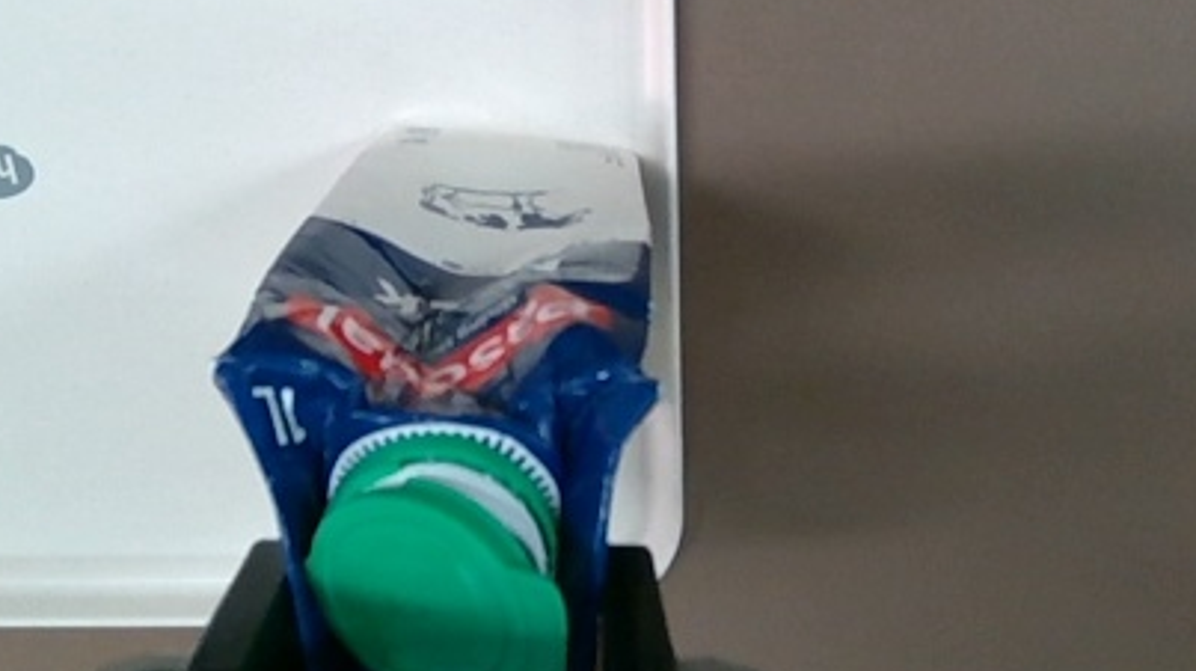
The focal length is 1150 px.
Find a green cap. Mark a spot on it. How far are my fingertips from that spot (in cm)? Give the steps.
Where the fingertips would meet: at (457, 612), depth ~ 16.4 cm
Green cap: at (437, 538), depth ~ 13.2 cm
Ahead = object depth - fingertip depth = 13.2 - 16.4 = -3.2 cm
Right of the fingertips ~ 0.0 cm
Down from the fingertips ~ -2.0 cm
Total distance = sqrt(ahead**2 + right**2 + down**2) = sqrt((-3.2)**2 + 0.0**2 + (-2.0)**2) = 3.8 cm
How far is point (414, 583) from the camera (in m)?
0.134
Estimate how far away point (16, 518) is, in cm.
36.2
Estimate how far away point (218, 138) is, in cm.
33.6
